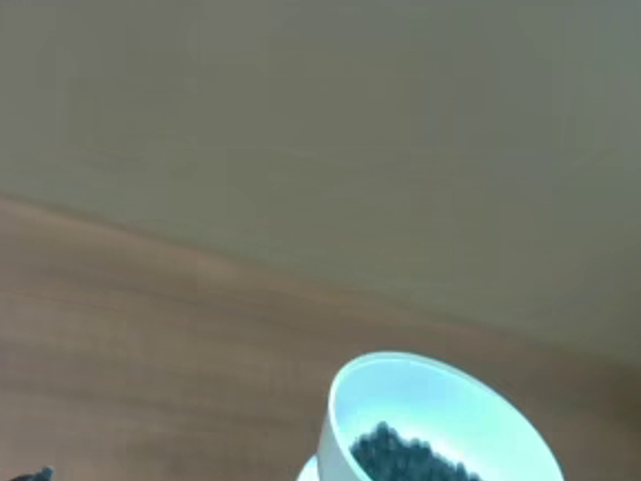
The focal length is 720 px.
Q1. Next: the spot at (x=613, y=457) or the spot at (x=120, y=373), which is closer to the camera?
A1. the spot at (x=120, y=373)

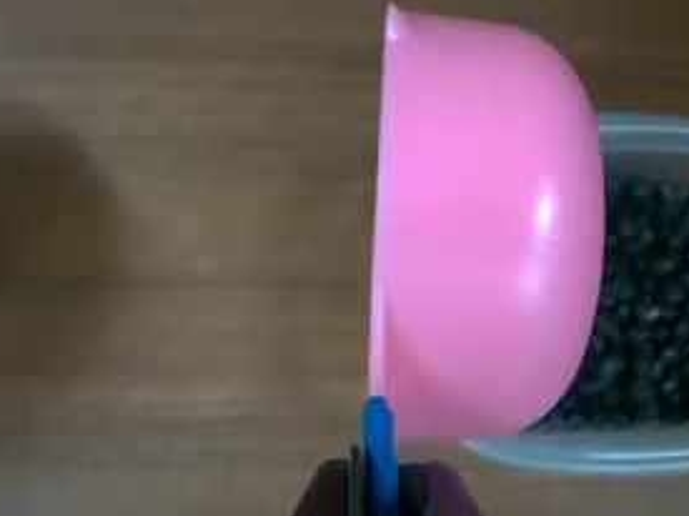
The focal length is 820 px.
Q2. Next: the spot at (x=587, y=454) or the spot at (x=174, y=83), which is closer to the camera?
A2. the spot at (x=587, y=454)

